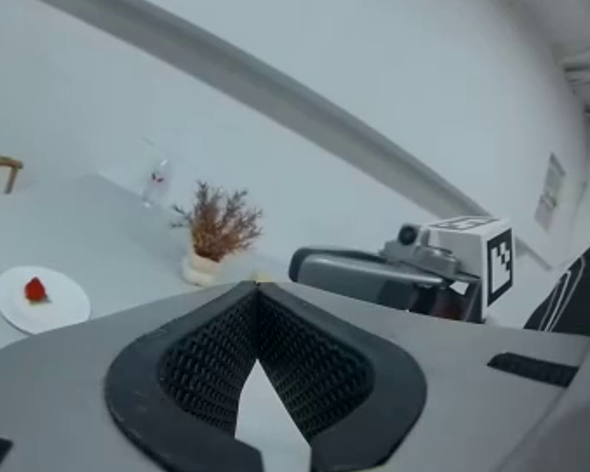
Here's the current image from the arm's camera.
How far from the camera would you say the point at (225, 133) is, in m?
1.008
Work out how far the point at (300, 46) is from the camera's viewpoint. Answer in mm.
837
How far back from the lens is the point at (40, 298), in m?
0.299
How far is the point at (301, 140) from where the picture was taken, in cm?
112.0
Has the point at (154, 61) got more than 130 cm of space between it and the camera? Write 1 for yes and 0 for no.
0
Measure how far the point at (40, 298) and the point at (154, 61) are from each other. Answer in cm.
98.7
